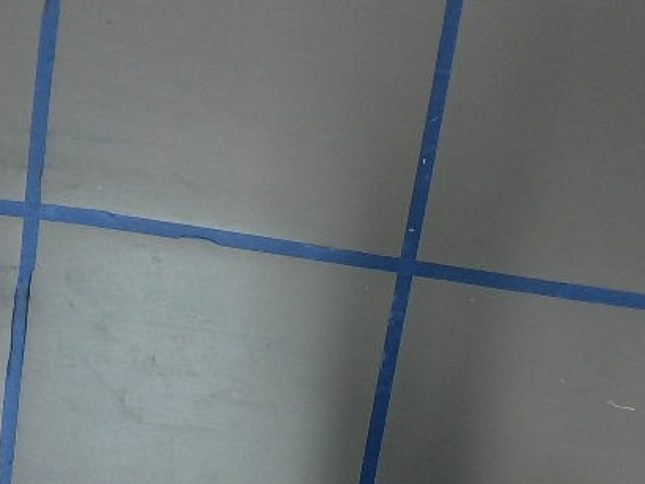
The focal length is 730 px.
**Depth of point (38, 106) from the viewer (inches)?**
17.6in

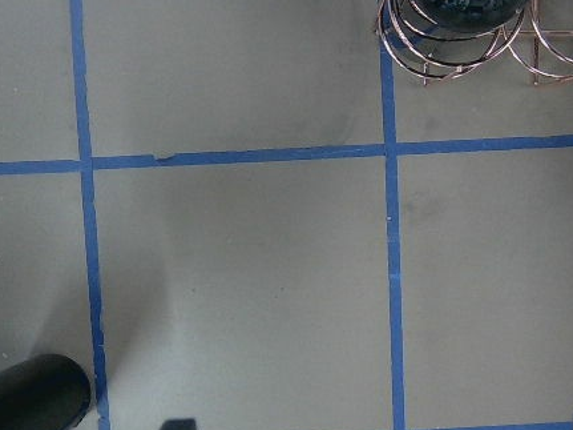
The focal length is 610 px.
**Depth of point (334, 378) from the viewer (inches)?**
20.1in

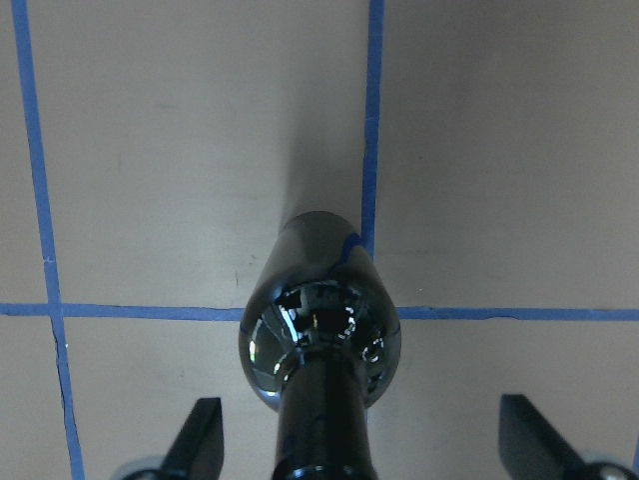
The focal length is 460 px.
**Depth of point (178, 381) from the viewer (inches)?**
14.7in

